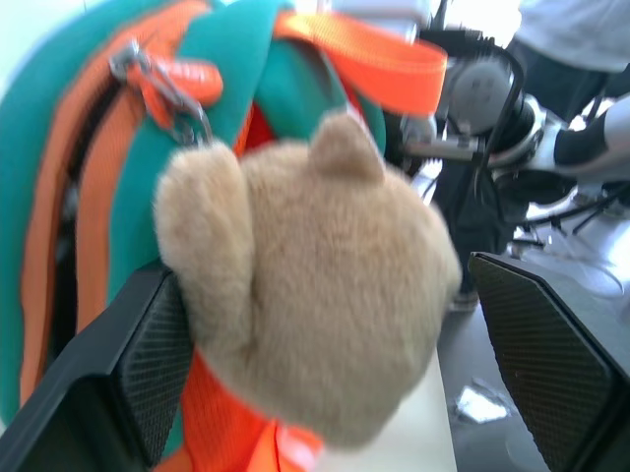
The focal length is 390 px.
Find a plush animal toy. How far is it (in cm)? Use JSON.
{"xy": [315, 296], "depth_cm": 8.1}
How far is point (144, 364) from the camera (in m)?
0.063
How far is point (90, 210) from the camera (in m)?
0.093
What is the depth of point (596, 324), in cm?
6.3
